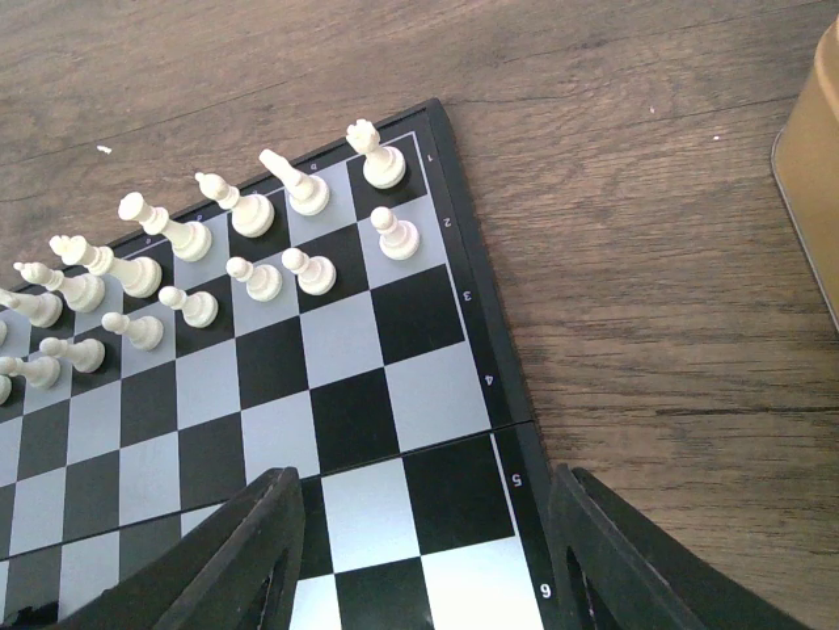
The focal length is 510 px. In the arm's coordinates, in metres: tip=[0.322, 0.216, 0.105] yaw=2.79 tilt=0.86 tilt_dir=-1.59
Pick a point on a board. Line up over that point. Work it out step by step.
Board: at (380, 386)
Going straight down, the gripper lands at: (507, 503)
Error right in the image ≈ -0.043 m
Error up in the image ≈ 0.040 m
Image right, in the arm's axes = (cos(yaw), sin(yaw)) = (cos(2.79), sin(2.79)) = (-0.939, 0.344)
Image up, in the arm's axes = (-sin(yaw), cos(yaw)) = (-0.344, -0.939)
Move = error right × image right + error up × image up = -0.043 × (-0.939, 0.344) + 0.040 × (-0.344, -0.939) = (0.027, -0.052) m
New position = tip + move = (0.322, 0.216) + (0.027, -0.052) = (0.349, 0.164) m
Distance to move = √(0.027² + (-0.052)²) = 0.059 m
Lined up before moving (within 0.02 m)? 0.059 ≥ 0.02, so no
